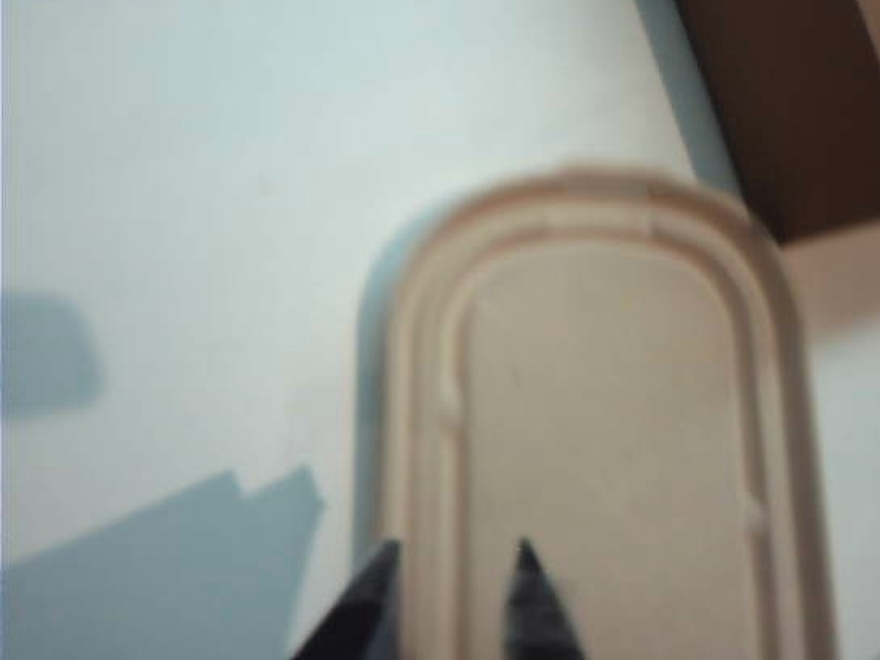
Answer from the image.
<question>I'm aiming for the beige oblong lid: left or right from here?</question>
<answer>Right for the beige oblong lid.</answer>
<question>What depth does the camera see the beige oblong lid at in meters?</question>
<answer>0.203 m from the camera.</answer>
